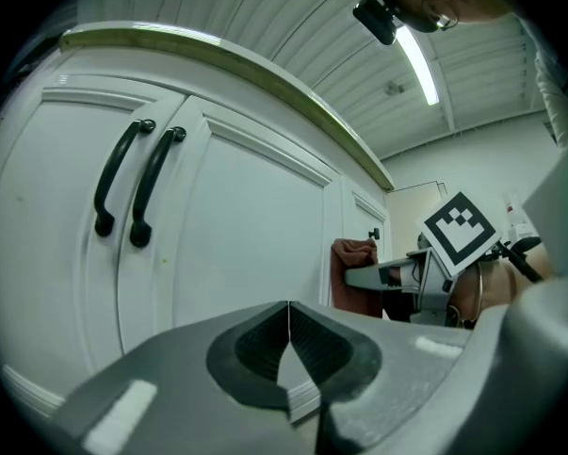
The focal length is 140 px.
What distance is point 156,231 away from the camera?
0.326 feet

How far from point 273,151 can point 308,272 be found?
17.9cm

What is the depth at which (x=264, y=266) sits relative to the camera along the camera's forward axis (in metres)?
0.159

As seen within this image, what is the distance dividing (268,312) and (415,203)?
8.641 feet

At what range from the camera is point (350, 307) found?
0.177 m

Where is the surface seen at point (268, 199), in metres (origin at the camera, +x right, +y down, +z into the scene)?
(-0.019, -0.036, 0.176)

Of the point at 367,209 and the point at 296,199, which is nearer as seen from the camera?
the point at 296,199

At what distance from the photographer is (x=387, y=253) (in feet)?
1.291

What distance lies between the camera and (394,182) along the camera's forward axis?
2103 millimetres

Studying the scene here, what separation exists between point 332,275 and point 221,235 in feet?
0.547

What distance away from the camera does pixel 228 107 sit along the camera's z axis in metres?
0.154

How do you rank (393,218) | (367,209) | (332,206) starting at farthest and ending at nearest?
1. (393,218)
2. (367,209)
3. (332,206)

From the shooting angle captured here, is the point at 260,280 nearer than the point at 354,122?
Yes

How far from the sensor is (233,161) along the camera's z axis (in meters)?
0.155

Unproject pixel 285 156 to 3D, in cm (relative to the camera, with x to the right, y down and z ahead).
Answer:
(0.3, -10.4, 19.7)

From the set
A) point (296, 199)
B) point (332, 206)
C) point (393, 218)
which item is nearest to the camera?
point (296, 199)

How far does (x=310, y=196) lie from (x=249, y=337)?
201 millimetres

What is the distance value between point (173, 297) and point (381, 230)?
0.487 meters

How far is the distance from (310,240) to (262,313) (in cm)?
13.7

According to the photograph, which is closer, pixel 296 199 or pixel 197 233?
pixel 197 233

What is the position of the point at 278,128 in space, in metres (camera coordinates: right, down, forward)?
(-0.009, -0.156, 0.198)

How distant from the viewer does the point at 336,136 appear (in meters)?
0.284

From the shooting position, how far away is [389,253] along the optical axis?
40.3 cm
